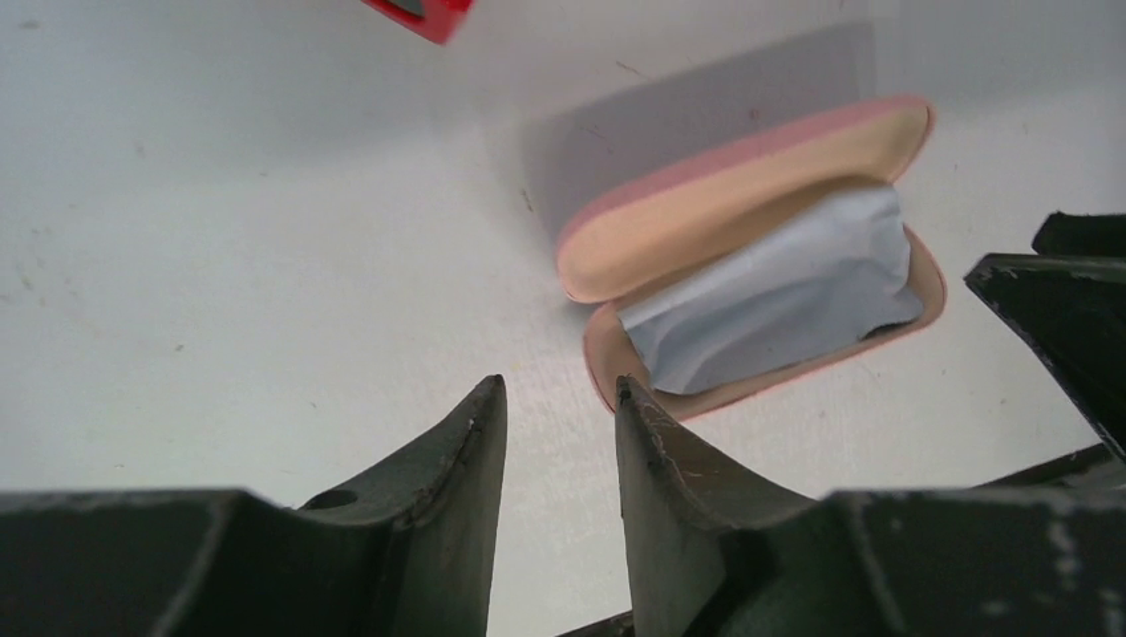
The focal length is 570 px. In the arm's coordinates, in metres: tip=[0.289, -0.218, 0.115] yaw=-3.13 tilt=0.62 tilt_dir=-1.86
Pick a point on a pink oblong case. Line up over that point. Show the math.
Pink oblong case: pixel (673, 219)
Going straight down, the gripper lands at: (511, 291)
Offset right in the image ≈ 0.066 m
Offset up in the image ≈ 0.032 m
Image right, in the arm's axes = (cos(yaw), sin(yaw)) = (cos(-3.13), sin(-3.13)) = (-1.000, -0.012)
Image up, in the arm's axes = (-sin(yaw), cos(yaw)) = (0.012, -1.000)
Move = offset right × image right + offset up × image up = 0.066 × (-1.000, -0.012) + 0.032 × (0.012, -1.000) = (-0.066, -0.033) m
New position = tip + move = (0.289, -0.218) + (-0.066, -0.033) = (0.223, -0.251) m
Distance to move = √((-0.066)² + (-0.033)²) = 0.074 m
Already lined up (within 0.02 m)? 0.074 ≥ 0.02, so no
